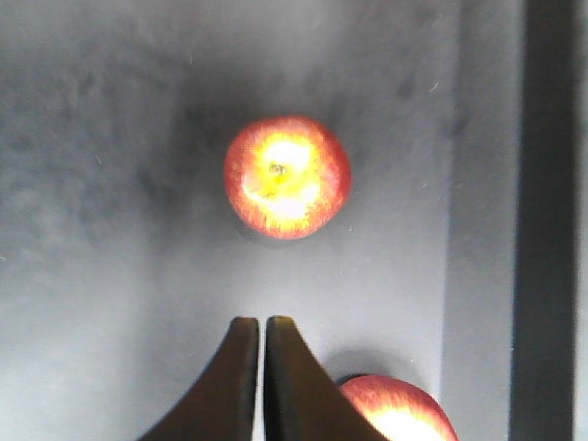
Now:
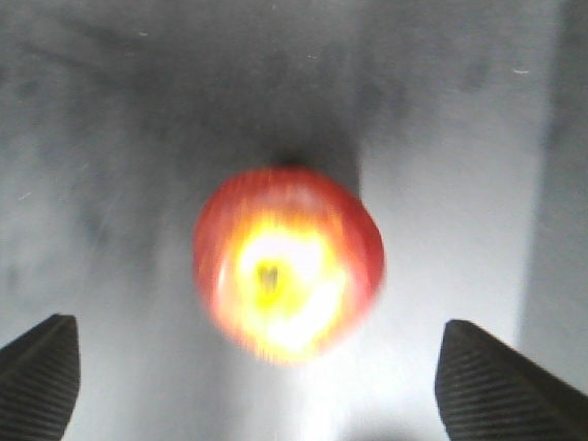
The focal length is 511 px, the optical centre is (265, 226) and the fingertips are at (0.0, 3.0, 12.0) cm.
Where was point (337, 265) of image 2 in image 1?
[322, 164]
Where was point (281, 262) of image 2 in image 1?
[285, 164]
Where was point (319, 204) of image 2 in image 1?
[309, 128]
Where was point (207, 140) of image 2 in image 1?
[229, 125]
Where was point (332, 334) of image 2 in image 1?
[319, 212]
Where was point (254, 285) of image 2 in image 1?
[267, 177]
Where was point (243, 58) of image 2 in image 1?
[256, 76]
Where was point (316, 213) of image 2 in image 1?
[307, 132]
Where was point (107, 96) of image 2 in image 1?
[163, 98]
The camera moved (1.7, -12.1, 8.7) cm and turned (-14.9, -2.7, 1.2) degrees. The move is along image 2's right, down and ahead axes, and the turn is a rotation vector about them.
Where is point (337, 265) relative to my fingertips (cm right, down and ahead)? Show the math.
Match in image 1: (322, 164)
Lens distortion: small
With the camera's turn undone = (322, 164) rotated by (14.9, 2.7, -1.2) degrees = (349, 19)
Shift in y = 19 - 265 = -246 px
Pixels from centre = 19 - 226 = -207 px
Depth = (focal length * move down - pixels from centre * move ahead) / shift = (511 * (-12.1) - (-207) * 8.7) / (-246) = (-6183.1 - (-1800.9)) / (-246) = -4382.2 / (-246) = 17.8 cm
Right of the camera = (x - centre x) * depth / focal length = (337 - 265) * 17.8 / 511 = 2.5 cm
Down from the camera = (y - centre y) * depth / focal length = (265 - 226) * 17.8 / 511 = 1.4 cm
Offset = (right, down, depth) - fingertips = (2.5, 1.4, 17.8) - (0.0, 3.0, 12.0) = (2.5, -1.6, 5.8) cm
Would the fingertips close on that exact spot? no
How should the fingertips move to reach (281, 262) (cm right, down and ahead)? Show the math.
Match in image 1: (285, 164)
Lens distortion: small
With the camera's turn undone = (285, 164) rotated by (14.9, 2.7, -1.2) degrees = (309, 20)
Shift in y = 20 - 262 = -242 px
Pixels from centre = 20 - 226 = -206 px
Depth = (focal length * move down - pixels from centre * move ahead) / shift = (511 * (-12.1) - (-206) * 8.7) / (-242) = (-6183.1 - (-1792.2)) / (-242) = -4390.9 / (-242) = 18.1 cm
Right of the camera = (x - centre x) * depth / focal length = (281 - 265) * 18.1 / 511 = 0.6 cm
Down from the camera = (y - centre y) * depth / focal length = (262 - 226) * 18.1 / 511 = 1.3 cm
Offset = (right, down, depth) - fingertips = (0.6, 1.3, 18.1) - (0.0, 3.0, 12.0) = (0.6, -1.7, 6.1) cm
Would the fingertips close on that exact spot? no
